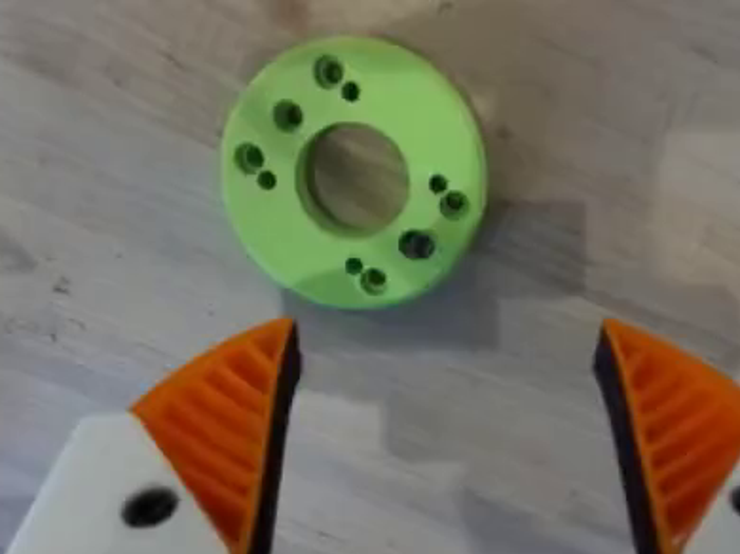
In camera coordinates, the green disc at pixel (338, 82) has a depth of 22.5 cm.
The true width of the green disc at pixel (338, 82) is 8.7 cm.
